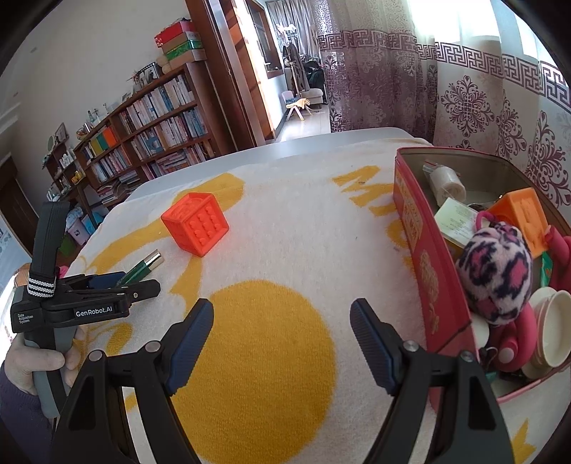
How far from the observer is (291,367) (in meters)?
0.130

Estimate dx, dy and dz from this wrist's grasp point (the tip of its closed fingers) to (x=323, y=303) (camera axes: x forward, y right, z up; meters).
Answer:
(0.032, 0.031, -0.009)

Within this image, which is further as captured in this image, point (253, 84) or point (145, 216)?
point (253, 84)

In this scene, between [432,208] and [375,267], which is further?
[432,208]

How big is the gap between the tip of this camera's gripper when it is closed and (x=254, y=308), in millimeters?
52

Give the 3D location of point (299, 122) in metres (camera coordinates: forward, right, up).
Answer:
(2.964, 0.276, 1.842)

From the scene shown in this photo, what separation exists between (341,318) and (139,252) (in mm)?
296

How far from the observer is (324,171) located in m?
0.310

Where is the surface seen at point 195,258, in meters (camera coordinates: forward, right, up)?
(0.239, -0.098, -0.017)

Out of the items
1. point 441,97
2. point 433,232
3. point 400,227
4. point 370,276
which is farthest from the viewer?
point 441,97

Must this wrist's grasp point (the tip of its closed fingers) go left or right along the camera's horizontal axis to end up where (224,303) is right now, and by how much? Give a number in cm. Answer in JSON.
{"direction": "left", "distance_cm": 5.1}

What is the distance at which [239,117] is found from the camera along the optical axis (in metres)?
1.294

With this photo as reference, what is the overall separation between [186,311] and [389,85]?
57.8 cm

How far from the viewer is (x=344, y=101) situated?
46.9 centimetres

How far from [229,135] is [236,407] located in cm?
155.9

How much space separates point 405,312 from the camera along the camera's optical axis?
0.444 ft

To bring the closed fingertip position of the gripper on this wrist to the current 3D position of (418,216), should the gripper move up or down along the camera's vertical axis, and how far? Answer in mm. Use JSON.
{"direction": "up", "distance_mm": 58}

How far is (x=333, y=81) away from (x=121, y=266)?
0.634 m

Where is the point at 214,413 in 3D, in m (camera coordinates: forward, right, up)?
(0.112, -0.046, -0.117)

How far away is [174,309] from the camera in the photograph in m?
0.190

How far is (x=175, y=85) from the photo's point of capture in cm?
99.5

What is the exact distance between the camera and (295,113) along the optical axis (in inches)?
122.97

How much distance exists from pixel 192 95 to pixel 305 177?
1.250 metres

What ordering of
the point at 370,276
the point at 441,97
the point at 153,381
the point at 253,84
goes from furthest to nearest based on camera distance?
the point at 253,84 > the point at 441,97 > the point at 370,276 > the point at 153,381

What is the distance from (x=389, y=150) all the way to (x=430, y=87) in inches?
13.37

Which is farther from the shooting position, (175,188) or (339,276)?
(175,188)

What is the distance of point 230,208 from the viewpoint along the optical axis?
0.298 meters
